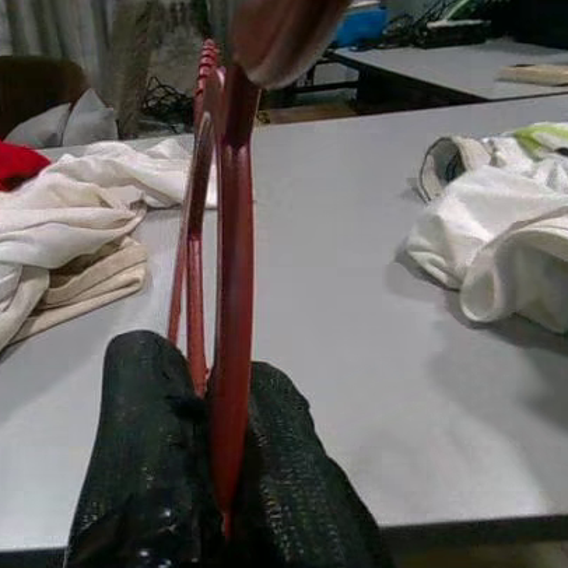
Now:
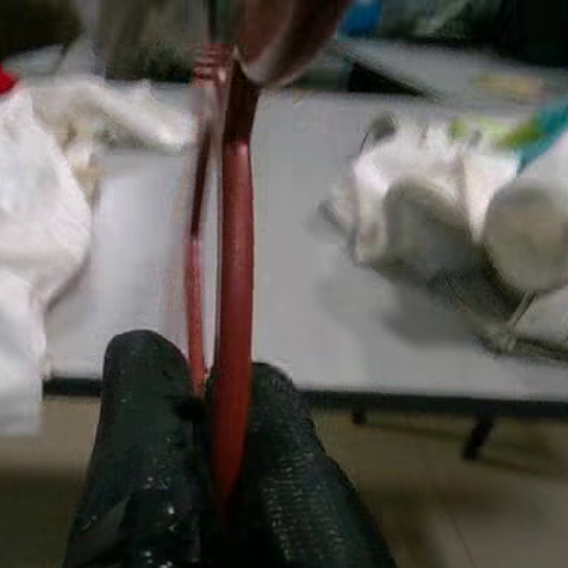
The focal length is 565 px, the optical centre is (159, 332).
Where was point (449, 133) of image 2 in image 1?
[525, 152]
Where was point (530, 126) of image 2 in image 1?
out of view
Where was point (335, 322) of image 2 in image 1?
[470, 415]
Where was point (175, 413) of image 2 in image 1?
on the gripper
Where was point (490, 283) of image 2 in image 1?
out of view
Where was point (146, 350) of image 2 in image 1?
on the gripper
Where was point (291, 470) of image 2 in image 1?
on the gripper
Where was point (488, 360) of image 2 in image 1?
out of view
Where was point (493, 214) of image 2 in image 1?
out of view
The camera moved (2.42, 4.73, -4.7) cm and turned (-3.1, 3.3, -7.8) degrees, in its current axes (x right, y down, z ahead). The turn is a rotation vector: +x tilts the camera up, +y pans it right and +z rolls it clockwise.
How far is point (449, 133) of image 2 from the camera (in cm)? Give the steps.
Match in image 1: (525, 152)
Lens distortion: small
With the camera's turn undone = (525, 152) rotated by (3.1, -3.3, 7.8) degrees = (508, 174)
Shift in x = 508 - 449 = 59 px
Pixels from centre = 508 - 159 = 349 px
Depth = (focal length · move right - pixels from centre · move ahead) / shift = (565 · 2.42 - 349 · (-4.7)) / 59 = (1367.3 - (-1640.3)) / 59 = 3007.6 / 59 = 51.0 cm
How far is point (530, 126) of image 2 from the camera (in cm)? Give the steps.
Match in image 1: out of view, so can't triangulate
Depth by eye ≈ 36.9 cm
